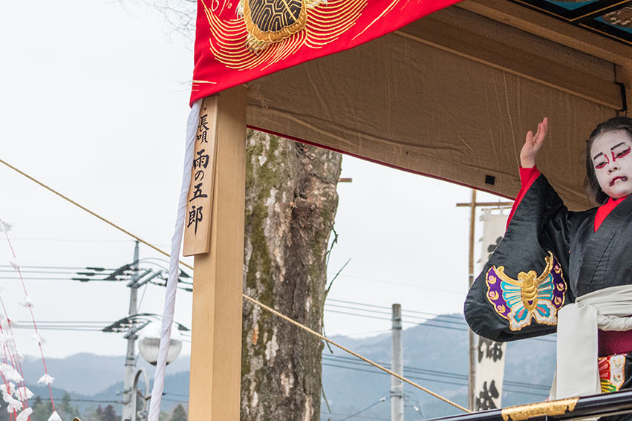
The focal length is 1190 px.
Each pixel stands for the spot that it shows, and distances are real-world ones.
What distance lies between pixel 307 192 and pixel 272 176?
0.87 ft

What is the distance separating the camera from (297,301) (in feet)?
24.7

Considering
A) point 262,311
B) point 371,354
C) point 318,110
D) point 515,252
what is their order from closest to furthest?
point 515,252
point 318,110
point 262,311
point 371,354

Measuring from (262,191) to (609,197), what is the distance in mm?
3790

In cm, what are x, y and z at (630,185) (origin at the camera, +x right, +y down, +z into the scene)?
(103, -8, 395)

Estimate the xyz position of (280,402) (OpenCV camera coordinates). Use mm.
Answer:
(-215, 1142, 7221)

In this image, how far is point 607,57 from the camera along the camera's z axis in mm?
5331

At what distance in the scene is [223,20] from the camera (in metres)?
4.40

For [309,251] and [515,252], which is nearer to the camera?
[515,252]

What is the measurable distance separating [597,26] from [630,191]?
4.71 feet

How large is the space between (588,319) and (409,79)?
5.67 feet

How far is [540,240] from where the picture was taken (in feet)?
13.7

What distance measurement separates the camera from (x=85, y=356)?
52969mm

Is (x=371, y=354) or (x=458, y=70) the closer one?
(x=458, y=70)

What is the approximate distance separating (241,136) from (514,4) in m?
1.33

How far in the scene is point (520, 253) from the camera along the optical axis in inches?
163

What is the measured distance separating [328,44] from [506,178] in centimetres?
170

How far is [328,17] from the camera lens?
398 cm

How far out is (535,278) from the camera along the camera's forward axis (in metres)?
4.12

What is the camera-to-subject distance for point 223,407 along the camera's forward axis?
167 inches

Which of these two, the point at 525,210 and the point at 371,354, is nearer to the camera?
the point at 525,210

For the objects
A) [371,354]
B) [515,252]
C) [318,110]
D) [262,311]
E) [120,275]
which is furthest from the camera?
[371,354]

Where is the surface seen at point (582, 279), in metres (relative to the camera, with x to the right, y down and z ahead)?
(0.85, 0.22, 3.86)
